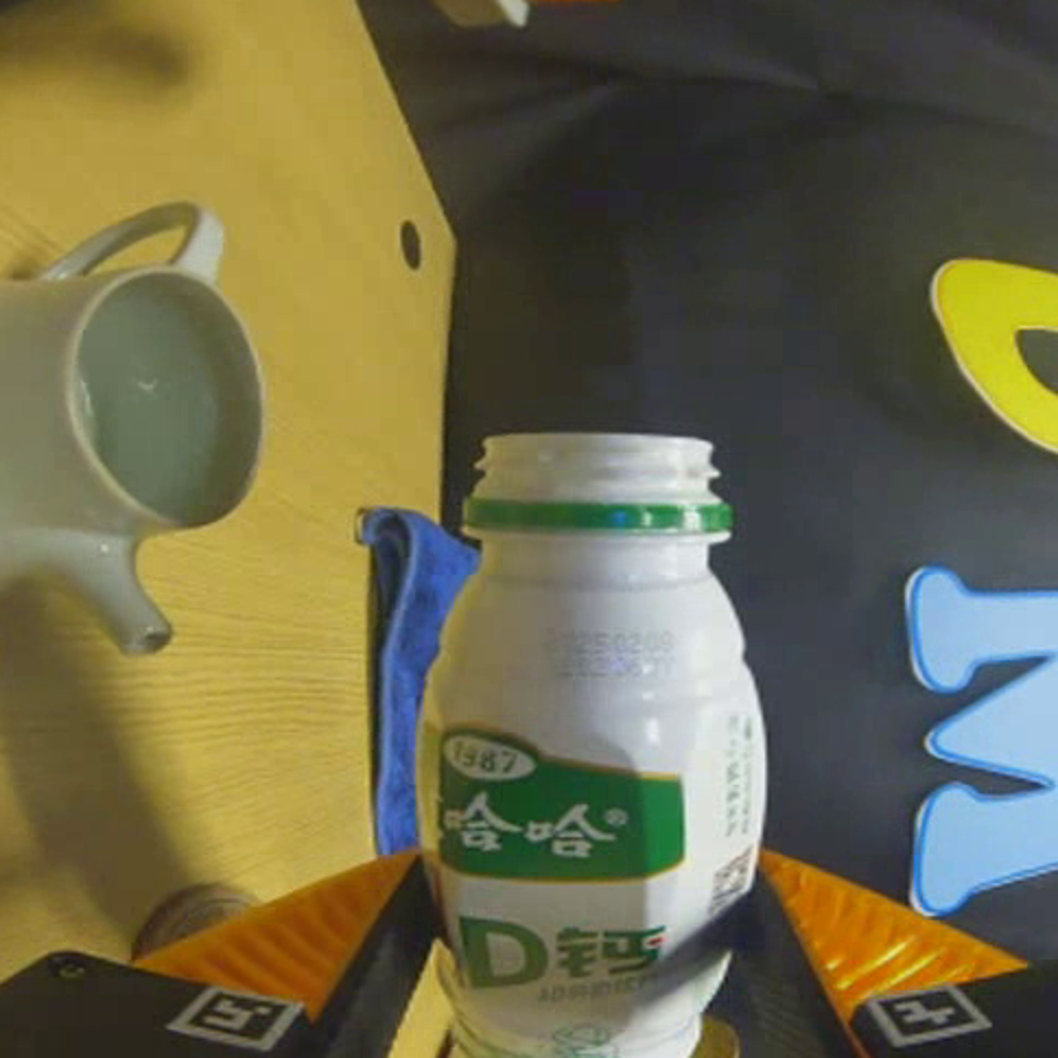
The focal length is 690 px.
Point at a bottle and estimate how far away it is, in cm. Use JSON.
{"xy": [586, 720], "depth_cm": 9.6}
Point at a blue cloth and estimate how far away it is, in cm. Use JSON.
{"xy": [422, 562], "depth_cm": 39.0}
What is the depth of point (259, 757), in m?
0.242
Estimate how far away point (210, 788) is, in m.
0.209
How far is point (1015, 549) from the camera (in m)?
0.497
